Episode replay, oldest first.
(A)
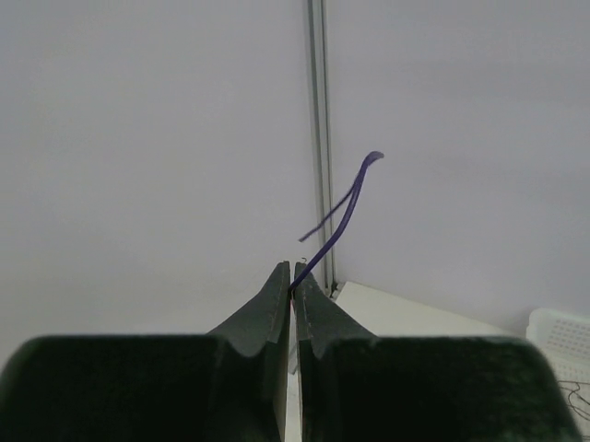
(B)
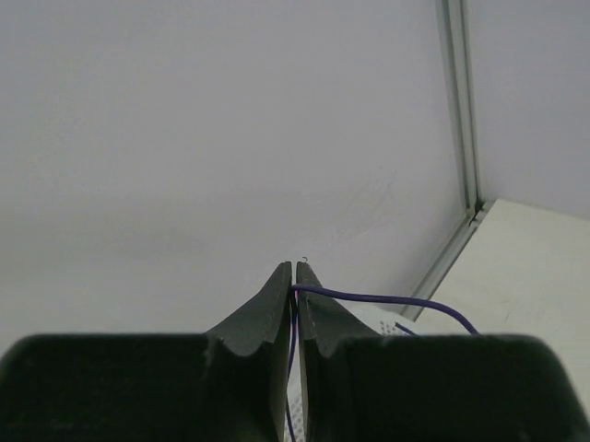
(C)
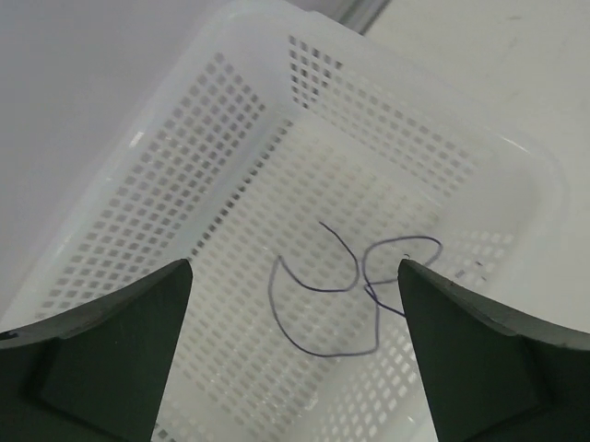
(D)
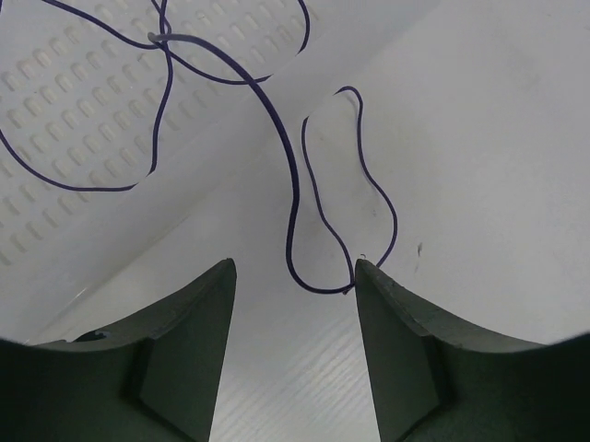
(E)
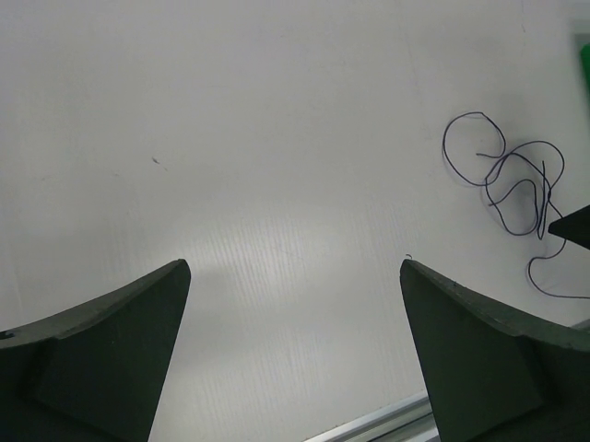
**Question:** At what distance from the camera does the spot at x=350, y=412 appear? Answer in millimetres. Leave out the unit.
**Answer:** 347

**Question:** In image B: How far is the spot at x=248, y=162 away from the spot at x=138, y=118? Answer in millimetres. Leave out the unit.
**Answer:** 115

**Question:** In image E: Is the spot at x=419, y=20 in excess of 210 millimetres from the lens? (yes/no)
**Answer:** Yes

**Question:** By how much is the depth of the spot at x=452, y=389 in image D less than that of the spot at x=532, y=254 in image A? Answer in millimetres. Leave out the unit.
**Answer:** 606

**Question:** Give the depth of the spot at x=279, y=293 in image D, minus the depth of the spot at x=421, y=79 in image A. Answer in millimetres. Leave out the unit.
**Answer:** -383

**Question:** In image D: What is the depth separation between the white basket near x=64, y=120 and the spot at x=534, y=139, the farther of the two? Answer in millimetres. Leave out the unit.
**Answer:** 33

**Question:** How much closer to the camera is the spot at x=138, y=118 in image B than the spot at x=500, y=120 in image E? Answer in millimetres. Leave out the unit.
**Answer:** 165

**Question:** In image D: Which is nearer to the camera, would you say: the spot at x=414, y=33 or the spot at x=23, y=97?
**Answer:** spot at x=23, y=97

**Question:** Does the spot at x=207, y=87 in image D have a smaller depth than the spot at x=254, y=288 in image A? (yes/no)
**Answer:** Yes

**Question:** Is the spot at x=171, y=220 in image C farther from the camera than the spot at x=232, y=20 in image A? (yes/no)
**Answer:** No

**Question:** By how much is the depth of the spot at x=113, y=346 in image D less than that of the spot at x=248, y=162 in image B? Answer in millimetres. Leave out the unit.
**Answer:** 308

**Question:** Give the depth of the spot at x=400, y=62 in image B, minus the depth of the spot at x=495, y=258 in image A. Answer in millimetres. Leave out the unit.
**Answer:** -236

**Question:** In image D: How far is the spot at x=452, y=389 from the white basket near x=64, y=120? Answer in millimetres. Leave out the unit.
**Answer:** 204

